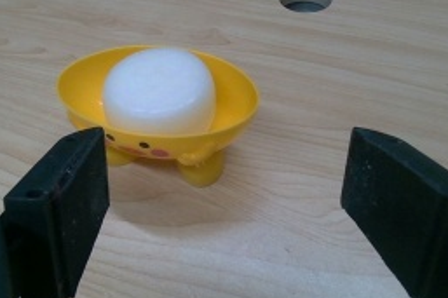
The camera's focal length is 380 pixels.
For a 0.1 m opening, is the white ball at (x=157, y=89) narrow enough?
yes

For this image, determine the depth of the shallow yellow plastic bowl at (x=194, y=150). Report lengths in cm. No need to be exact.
20 cm or so.

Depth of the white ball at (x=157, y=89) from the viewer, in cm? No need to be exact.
It's roughly 21 cm from the lens.

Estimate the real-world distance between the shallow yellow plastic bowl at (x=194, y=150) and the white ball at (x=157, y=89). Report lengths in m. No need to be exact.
About 0.04 m.

